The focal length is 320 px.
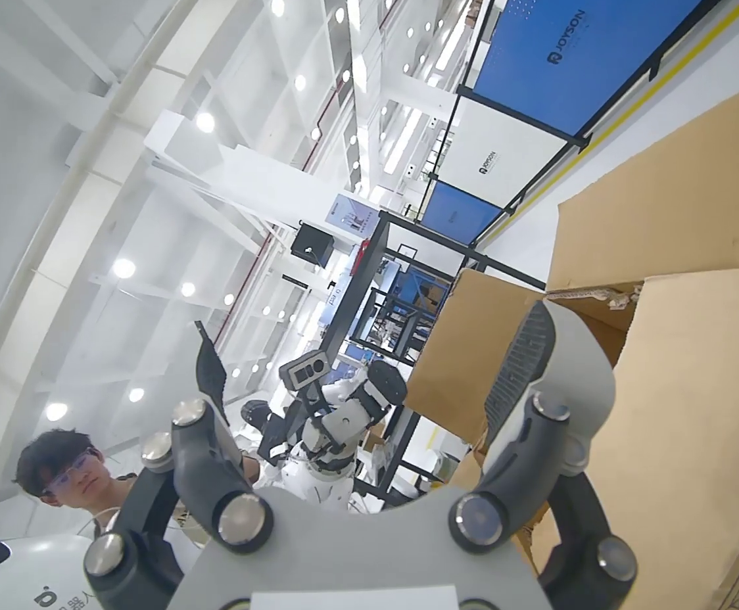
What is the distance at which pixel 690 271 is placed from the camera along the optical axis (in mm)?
203

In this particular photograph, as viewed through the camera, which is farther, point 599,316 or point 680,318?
point 599,316

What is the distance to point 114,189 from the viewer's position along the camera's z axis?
321.7 cm

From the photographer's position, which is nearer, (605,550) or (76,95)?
(605,550)

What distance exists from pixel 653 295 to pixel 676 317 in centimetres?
3.1

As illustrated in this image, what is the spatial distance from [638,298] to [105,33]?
504.0 centimetres

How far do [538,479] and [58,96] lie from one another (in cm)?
490.8

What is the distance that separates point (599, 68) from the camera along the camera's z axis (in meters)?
1.96

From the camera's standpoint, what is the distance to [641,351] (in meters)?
0.22

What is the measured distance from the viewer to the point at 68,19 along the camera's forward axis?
2.67 metres

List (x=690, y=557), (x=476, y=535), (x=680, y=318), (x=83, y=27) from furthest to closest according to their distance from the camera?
(x=83, y=27) > (x=680, y=318) > (x=690, y=557) > (x=476, y=535)

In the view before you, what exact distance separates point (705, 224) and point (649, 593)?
22.2 centimetres

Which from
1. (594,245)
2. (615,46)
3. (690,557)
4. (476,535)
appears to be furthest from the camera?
(615,46)

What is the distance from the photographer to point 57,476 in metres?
0.97

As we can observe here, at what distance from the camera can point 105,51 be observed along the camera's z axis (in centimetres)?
310.4

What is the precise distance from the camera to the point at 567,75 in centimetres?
209.7

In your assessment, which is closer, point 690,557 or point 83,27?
point 690,557

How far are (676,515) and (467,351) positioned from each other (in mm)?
298

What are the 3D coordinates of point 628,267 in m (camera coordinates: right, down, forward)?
(0.226, -0.030, 0.267)

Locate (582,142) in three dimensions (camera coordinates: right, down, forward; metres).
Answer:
(1.800, -1.356, 2.523)

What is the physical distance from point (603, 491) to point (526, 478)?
20.8 centimetres

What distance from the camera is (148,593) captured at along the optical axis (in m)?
0.06

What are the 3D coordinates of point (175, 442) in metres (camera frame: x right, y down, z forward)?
(-0.046, 0.033, 0.075)
